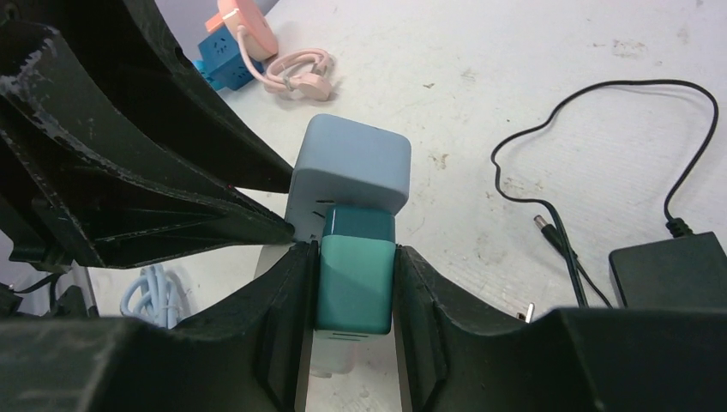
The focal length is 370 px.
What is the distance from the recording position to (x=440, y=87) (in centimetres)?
35.4

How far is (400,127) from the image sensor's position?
1.158ft

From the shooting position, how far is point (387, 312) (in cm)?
12.4

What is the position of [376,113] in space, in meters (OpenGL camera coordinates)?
(0.016, 0.094, -0.381)

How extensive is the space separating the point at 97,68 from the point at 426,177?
0.23 m

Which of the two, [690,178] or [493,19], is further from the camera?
[493,19]

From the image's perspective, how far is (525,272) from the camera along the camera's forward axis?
0.761 ft

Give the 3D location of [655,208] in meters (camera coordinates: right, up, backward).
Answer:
(0.172, -0.002, -0.214)

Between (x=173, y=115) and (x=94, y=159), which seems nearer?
(x=94, y=159)

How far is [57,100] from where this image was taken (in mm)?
89

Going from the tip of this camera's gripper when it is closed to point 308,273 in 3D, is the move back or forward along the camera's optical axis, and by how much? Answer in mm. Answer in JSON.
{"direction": "back", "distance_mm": 24}

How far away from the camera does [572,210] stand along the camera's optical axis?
0.24 meters

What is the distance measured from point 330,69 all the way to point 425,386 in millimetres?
447

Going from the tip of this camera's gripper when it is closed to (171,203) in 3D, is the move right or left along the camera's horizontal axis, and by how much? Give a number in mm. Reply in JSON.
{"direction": "left", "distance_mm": 71}

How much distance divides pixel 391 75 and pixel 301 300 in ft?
1.12

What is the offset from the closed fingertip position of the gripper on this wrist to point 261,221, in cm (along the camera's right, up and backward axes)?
(-3.9, 1.2, -1.1)

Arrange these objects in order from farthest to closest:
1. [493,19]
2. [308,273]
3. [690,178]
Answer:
1. [493,19]
2. [690,178]
3. [308,273]

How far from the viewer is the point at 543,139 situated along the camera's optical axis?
273 millimetres

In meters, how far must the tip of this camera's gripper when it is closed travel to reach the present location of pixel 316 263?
0.02

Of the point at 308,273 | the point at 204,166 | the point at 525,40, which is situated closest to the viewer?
the point at 308,273

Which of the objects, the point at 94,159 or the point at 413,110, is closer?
the point at 94,159

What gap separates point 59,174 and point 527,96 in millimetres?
305

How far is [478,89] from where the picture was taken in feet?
1.08

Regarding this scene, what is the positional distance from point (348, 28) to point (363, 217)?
437 mm

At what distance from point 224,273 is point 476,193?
0.25m

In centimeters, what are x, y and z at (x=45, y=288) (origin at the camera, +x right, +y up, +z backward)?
(-42.8, -11.3, -49.7)

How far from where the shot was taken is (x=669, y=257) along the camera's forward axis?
0.17 metres
